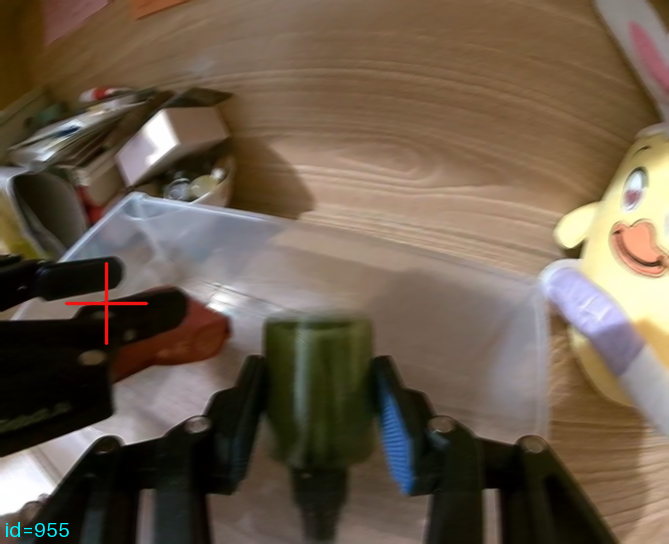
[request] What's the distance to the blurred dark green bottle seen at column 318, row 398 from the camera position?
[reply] Roughly 3.8 inches.
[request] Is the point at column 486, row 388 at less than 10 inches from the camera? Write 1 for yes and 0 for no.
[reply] 1
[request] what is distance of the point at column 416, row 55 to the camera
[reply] Estimated at 6.9 inches.
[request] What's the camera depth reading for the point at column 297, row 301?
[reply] It's 7.8 inches away.
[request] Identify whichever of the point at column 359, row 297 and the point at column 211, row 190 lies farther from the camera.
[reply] The point at column 211, row 190.
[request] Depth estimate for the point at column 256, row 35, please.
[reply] I'd estimate 7.4 inches.
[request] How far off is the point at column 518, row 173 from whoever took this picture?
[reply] Maybe 8.2 inches.
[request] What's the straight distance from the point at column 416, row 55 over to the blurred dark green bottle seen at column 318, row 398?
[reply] It comes to 8.5 inches.
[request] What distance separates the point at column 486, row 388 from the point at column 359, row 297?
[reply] About 3.6 inches.
